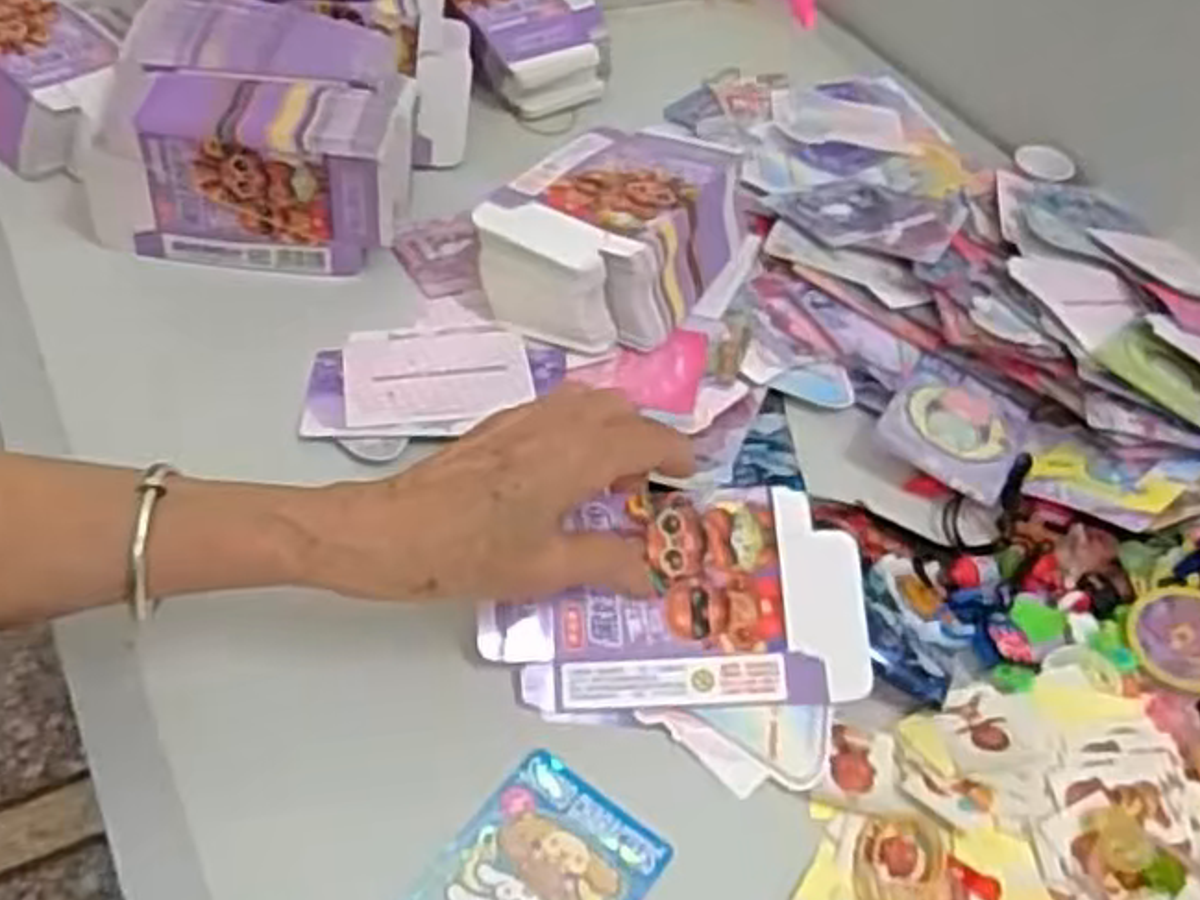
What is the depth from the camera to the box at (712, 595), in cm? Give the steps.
Edge pixels: (479, 616), (864, 600)
Physical size across the line of sight ≈ 15.1 cm
Size in pixels = √((864 - 479)² + (616 - 600)²) = 385 px
Focal length ≈ 1200 px
Depth = focal length × physical size / size in pixels = 1200 × 15.1 / 385 = 47.1 cm
